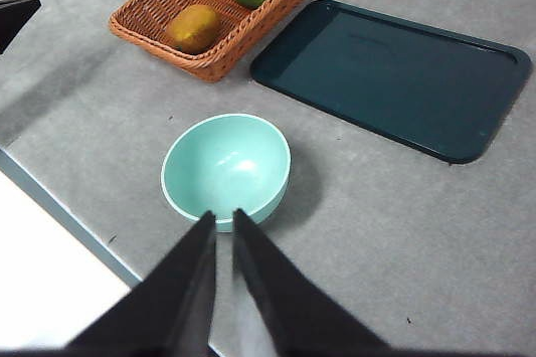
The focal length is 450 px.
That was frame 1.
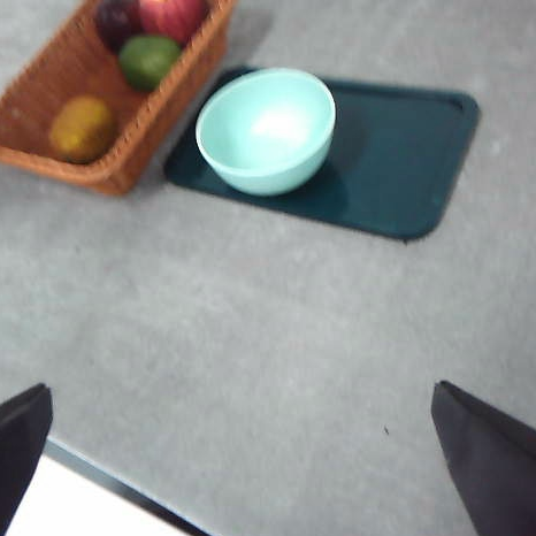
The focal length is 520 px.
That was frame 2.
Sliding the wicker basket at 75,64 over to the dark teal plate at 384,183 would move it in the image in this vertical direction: down.
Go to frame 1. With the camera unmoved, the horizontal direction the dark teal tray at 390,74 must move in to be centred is left.
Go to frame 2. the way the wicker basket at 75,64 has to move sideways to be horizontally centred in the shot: right.
